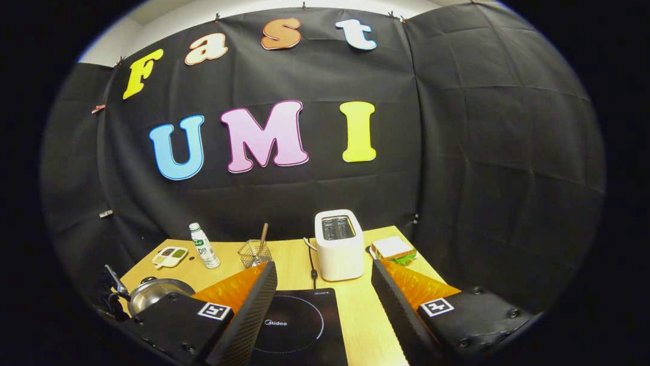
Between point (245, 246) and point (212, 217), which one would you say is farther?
point (212, 217)

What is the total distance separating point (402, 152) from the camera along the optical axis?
0.915m

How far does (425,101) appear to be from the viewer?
84.1cm

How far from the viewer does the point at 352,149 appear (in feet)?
2.847

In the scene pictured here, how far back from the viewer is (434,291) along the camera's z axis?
0.080m

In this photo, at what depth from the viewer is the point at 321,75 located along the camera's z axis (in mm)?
765

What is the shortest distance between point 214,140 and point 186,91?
1.134 feet

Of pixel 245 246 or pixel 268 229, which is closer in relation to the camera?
pixel 245 246

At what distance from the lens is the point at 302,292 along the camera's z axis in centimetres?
39.5

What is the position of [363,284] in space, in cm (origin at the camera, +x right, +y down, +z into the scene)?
(10.7, 31.9, 45.4)

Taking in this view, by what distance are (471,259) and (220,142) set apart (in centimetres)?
132.0

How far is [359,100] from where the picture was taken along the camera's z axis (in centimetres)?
82.4

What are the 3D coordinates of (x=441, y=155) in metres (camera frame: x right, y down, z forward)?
(0.575, -0.152, 0.816)

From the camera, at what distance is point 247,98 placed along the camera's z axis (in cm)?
72.3

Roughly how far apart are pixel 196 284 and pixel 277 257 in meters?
0.333

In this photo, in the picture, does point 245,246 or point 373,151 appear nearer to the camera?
point 245,246

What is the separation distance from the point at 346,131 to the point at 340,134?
0.034 meters

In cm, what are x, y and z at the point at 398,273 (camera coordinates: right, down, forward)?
(5.1, 7.1, 11.3)

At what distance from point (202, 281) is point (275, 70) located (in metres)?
1.022

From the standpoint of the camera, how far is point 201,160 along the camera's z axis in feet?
2.424

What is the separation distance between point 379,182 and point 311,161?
0.350 m
